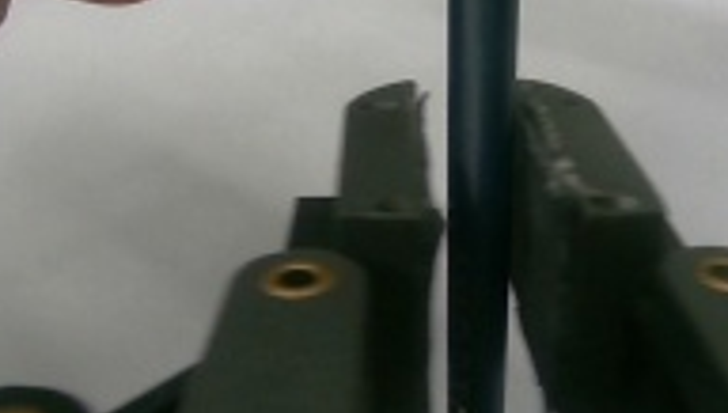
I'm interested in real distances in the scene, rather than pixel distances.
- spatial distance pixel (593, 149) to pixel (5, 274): 7.6 inches
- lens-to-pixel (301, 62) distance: 9.9 inches
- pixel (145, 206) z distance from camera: 9.1 inches
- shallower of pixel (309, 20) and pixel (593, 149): pixel (593, 149)
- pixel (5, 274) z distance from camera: 9.2 inches
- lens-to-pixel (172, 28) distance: 11.5 inches
